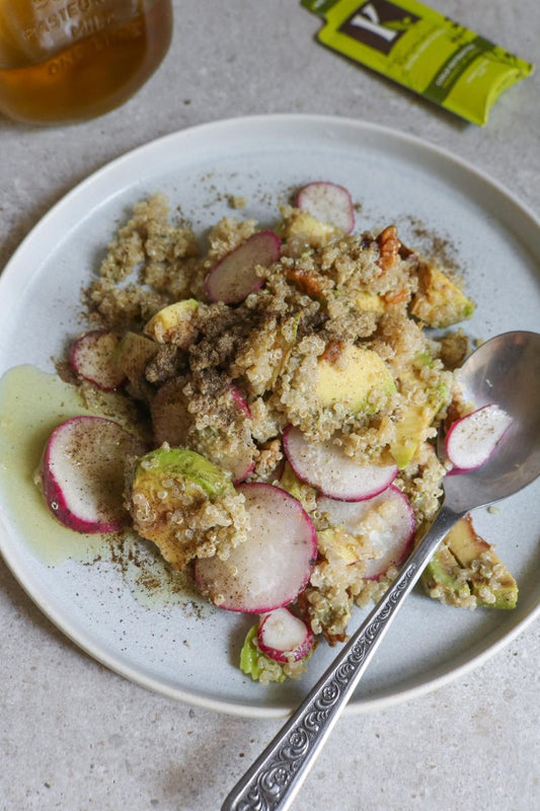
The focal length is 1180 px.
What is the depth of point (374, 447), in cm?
41.3
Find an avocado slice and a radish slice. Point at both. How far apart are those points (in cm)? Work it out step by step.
Avocado slice: at (184, 505), depth: about 40.2 cm
Radish slice: at (263, 556), depth: about 40.5 cm
Offset across the image: about 3.2 cm
Depth offset = 40.5 - 40.2 = 0.3 cm
Distance = sqrt(offset across the image^2 + depth offset^2) = sqrt(3.2^2 + 0.3^2) = 3.2 cm
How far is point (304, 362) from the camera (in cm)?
40.5
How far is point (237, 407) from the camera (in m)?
0.41
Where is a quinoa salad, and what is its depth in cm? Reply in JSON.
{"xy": [282, 417], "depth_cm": 41.9}
